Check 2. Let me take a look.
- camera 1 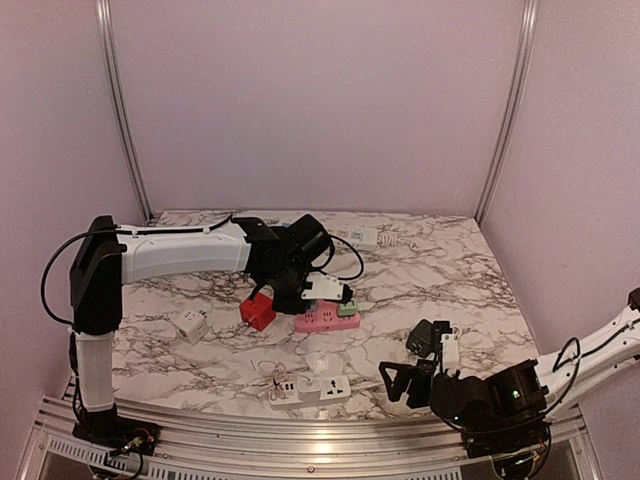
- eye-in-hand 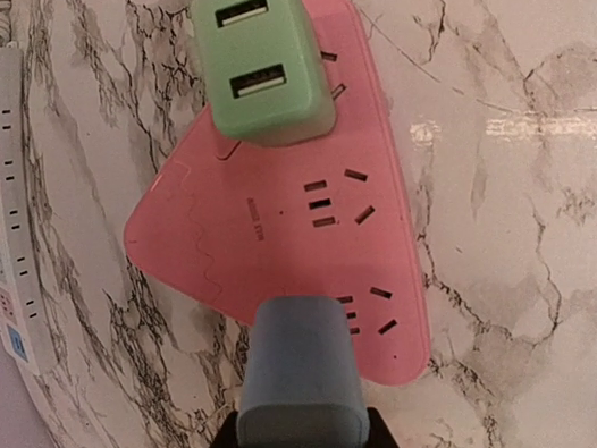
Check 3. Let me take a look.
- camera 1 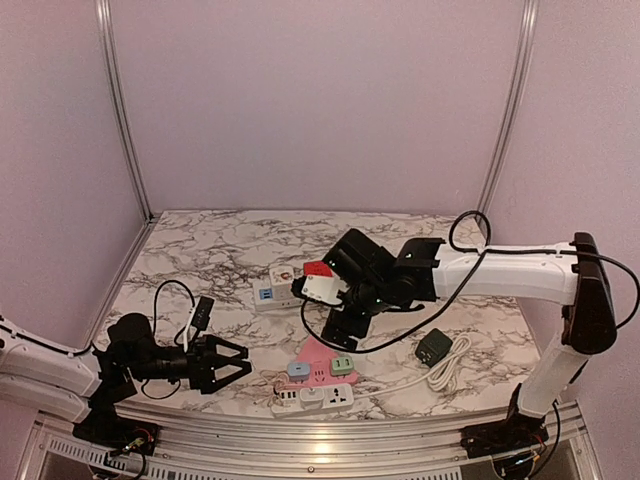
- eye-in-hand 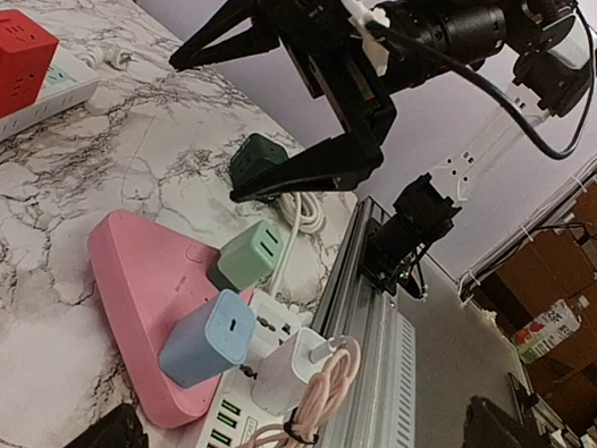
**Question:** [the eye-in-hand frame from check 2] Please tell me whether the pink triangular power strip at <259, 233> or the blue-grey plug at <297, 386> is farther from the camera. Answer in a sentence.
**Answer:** Depth comparison of the pink triangular power strip at <259, 233> and the blue-grey plug at <297, 386>: the farther is the pink triangular power strip.

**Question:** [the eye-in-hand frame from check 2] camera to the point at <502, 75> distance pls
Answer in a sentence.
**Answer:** In camera coordinates, the point at <502, 75> has a depth of 12.4 centimetres.

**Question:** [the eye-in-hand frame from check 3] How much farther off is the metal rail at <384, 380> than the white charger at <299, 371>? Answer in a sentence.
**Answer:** From the viewpoint, the metal rail at <384, 380> is farther than the white charger at <299, 371> by approximately 17.2 centimetres.

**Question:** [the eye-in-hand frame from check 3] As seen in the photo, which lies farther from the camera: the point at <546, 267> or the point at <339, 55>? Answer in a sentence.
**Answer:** Measured from the camera, the farther of the point at <546, 267> and the point at <339, 55> is the point at <546, 267>.

